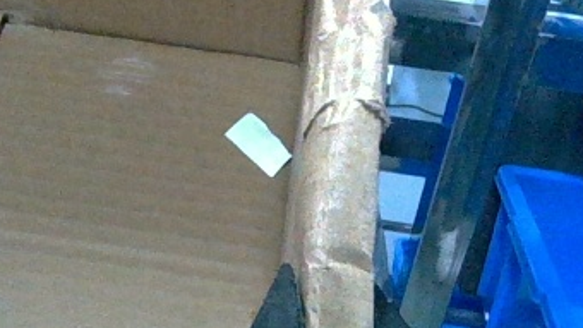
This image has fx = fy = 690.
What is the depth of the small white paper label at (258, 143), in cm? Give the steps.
True span ≈ 2.9 cm
Edge pixels: (238, 122), (281, 166)
Span in the image = sqrt((281 - 238)^2 + (166 - 122)^2) = 62 px
Distance = focal length * true span / span in the image = 690 * 2.9 / 62 = 32.3 cm
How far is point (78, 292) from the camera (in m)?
0.27
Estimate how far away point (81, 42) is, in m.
0.33
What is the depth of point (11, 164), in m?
0.30
